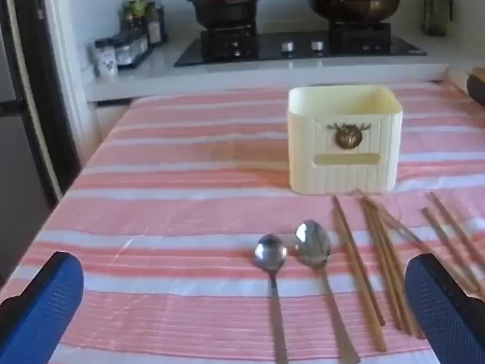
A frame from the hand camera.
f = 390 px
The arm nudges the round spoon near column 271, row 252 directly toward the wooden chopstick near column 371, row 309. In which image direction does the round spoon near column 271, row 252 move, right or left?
right
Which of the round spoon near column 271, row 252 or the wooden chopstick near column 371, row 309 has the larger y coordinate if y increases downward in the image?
the wooden chopstick
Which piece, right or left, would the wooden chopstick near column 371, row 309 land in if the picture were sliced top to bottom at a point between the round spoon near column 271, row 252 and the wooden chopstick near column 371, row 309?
right
